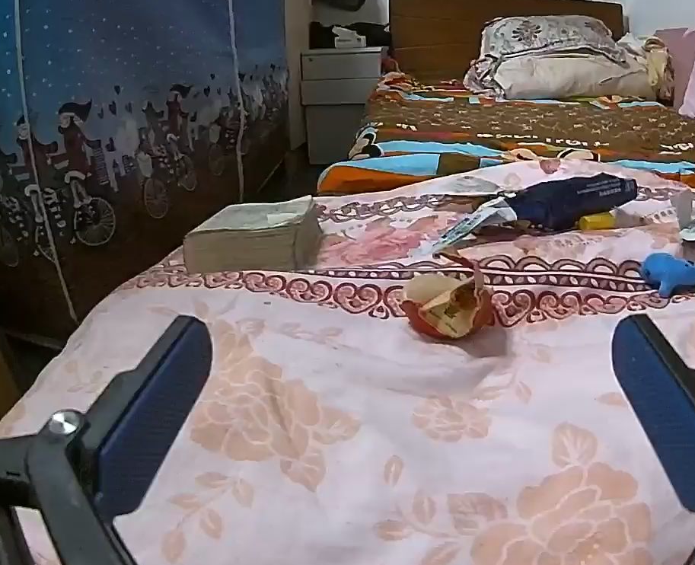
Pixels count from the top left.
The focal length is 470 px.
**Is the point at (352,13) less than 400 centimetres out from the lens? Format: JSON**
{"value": true}

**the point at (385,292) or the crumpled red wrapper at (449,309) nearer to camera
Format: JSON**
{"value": "crumpled red wrapper at (449,309)"}

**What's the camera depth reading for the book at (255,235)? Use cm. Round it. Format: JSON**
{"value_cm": 34}

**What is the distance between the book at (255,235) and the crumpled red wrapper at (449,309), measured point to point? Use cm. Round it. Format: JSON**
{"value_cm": 16}

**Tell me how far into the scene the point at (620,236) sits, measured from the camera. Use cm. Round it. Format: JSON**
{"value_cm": 31}

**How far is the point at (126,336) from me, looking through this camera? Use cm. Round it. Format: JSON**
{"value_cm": 27}

